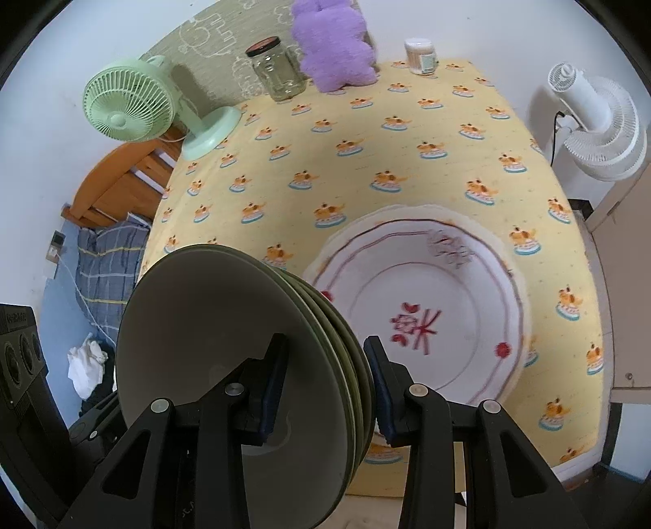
distance camera pixel (x=286, y=351)
=> Around 10.7 centimeters.
How far is pixel (x=324, y=126) from where the picture was taken?
=> Around 35.3 centimeters.
Would pixel (x=160, y=372) be farther from the viewpoint than pixel (x=398, y=154)? (yes/no)
=> No.
Any idea how far pixel (x=160, y=372) is from pixel (x=451, y=392)?
=> Around 20.3 centimeters.
